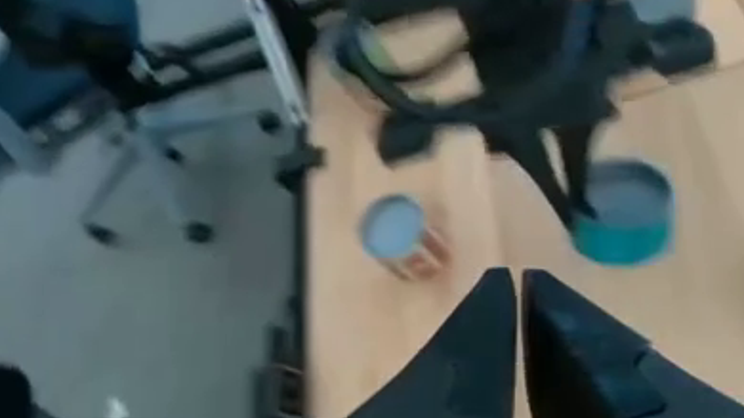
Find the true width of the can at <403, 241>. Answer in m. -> 0.056 metres, roughly.
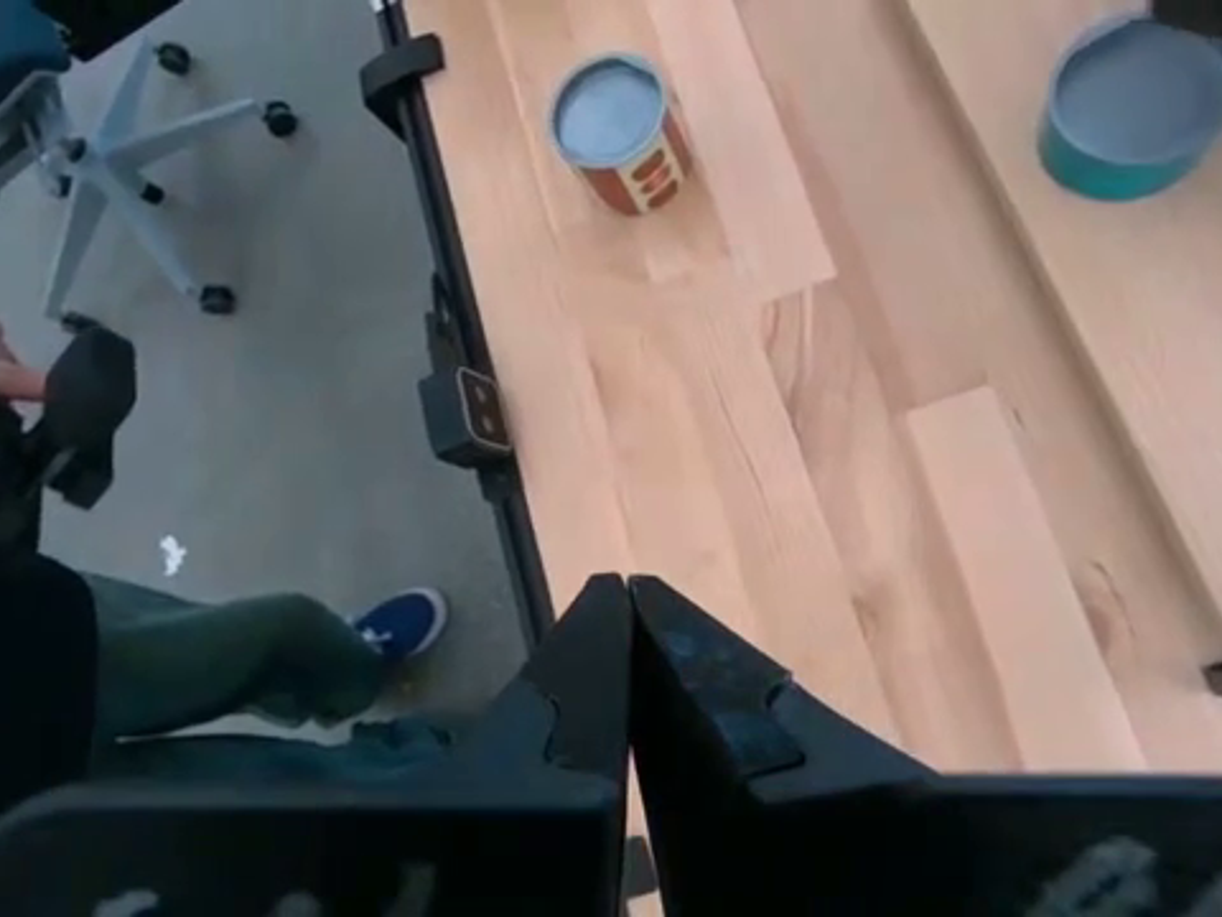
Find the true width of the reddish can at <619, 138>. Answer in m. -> 0.057 metres, roughly.
